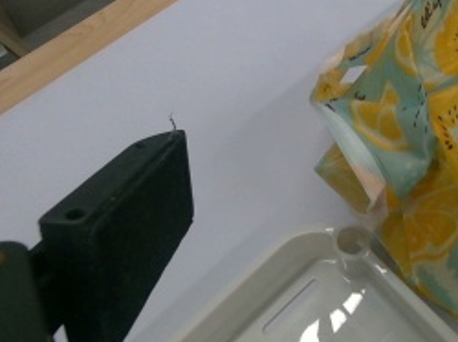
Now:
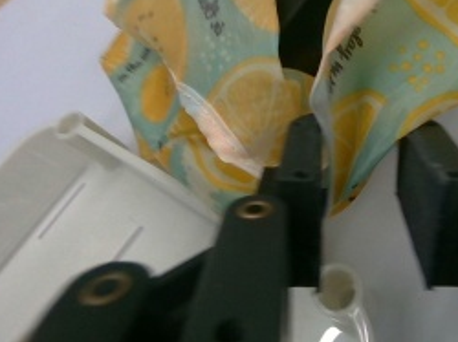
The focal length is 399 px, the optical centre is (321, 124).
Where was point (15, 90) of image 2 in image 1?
[215, 109]
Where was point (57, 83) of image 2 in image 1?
[268, 121]
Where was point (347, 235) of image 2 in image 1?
out of view
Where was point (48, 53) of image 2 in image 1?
[254, 76]
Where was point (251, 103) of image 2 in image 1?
out of view
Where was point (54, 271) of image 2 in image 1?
out of view
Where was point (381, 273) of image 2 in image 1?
out of view
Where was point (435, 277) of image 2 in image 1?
on the gripper
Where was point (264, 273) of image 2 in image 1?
on the gripper
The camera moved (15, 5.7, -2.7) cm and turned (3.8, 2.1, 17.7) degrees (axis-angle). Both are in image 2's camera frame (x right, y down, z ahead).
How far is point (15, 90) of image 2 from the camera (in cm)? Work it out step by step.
In image 1: (215, 109)
Lens distortion: small
Corrected for the turn = (215, 109) rotated by (-3.8, -2.1, -17.7) degrees = (204, 171)
Shift in x = 204 - 15 = 189 px
Pixels from centre = 204 - 321 = -117 px
Depth = (focal length * move right - pixels from centre * move ahead) / shift = (399 * 15 - (-117) * (-2.7)) / 189 = (5985 - 315.9) / 189 = 5669.1 / 189 = 30.0 cm
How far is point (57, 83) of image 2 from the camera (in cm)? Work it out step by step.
In image 1: (268, 121)
Lens distortion: small
Corrected for the turn = (268, 121) rotated by (-3.8, -2.1, -17.7) degrees = (259, 166)
Shift in x = 259 - 57 = 202 px
Pixels from centre = 259 - 321 = -62 px
Depth = (focal length * move right - pixels from centre * move ahead) / shift = (399 * 15 - (-62) * (-2.7)) / 202 = (5985 - 167.4) / 202 = 5817.6 / 202 = 28.8 cm
